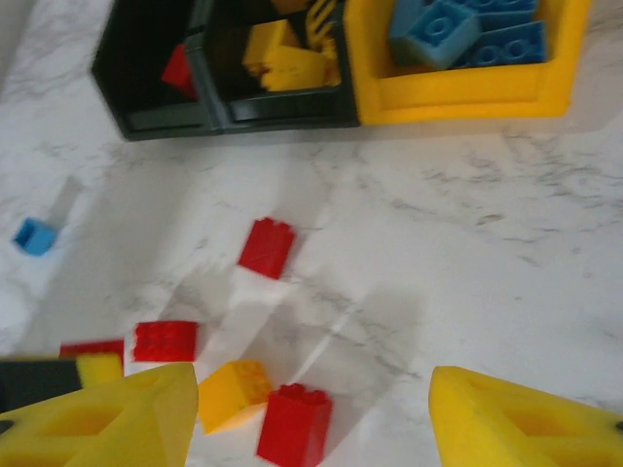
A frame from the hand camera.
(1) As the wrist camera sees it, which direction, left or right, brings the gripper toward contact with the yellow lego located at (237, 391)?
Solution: Left
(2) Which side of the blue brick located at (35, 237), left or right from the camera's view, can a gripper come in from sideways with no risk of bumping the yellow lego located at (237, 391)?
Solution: Left
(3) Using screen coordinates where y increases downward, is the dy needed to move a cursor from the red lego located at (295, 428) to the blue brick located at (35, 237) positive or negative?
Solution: Negative
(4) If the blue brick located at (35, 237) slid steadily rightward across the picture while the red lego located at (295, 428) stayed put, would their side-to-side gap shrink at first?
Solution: Yes
